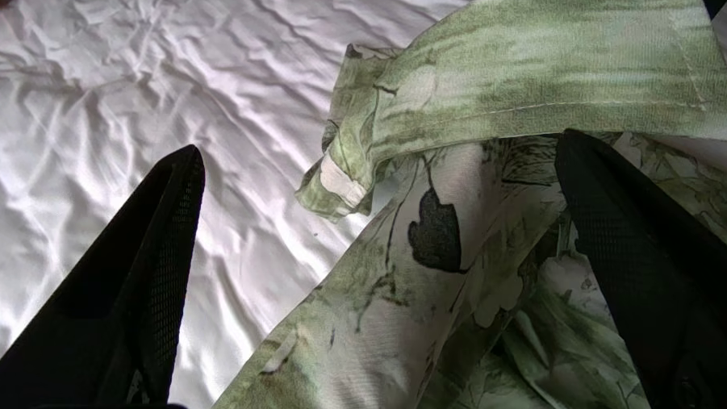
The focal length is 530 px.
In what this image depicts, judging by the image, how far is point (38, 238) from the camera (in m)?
0.509

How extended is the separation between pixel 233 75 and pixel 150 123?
110 millimetres

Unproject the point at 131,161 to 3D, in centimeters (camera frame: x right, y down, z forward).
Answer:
(-24.9, -4.6, 54.5)

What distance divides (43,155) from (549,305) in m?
0.537

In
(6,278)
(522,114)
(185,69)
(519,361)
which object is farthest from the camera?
(185,69)

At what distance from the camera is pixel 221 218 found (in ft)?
1.685

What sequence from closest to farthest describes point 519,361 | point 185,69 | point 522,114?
point 522,114 → point 519,361 → point 185,69

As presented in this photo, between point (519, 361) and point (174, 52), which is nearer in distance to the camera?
point (519, 361)

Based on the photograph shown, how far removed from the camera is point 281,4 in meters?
0.656

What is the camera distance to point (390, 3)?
2.105 feet

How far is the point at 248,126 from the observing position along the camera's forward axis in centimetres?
56.6

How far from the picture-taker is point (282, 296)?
0.472 meters

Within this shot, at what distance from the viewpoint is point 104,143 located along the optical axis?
55.8 centimetres

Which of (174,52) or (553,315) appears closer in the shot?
(553,315)

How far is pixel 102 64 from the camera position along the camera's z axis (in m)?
0.627

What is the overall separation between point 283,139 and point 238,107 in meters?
0.073

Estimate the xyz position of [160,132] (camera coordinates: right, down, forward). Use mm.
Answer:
(-224, -79, 563)

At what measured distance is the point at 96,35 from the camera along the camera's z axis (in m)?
0.649

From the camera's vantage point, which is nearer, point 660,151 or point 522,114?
point 522,114

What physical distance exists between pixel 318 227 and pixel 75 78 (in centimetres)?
37.3

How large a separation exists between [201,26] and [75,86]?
16.9 cm

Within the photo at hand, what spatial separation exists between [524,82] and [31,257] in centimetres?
52.8

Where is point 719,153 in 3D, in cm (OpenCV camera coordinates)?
(34.4, -5.0, 52.2)
